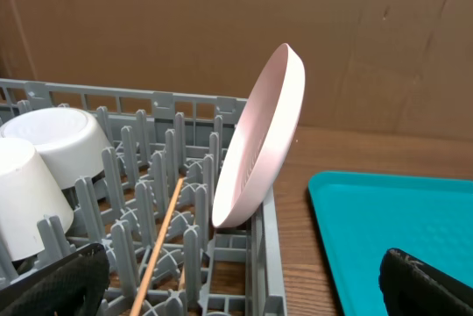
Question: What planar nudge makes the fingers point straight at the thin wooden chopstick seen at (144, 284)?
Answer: Left: 0.080 meters, down: 0.119 meters.

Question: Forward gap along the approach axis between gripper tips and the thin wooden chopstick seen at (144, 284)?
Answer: 0.089 meters.

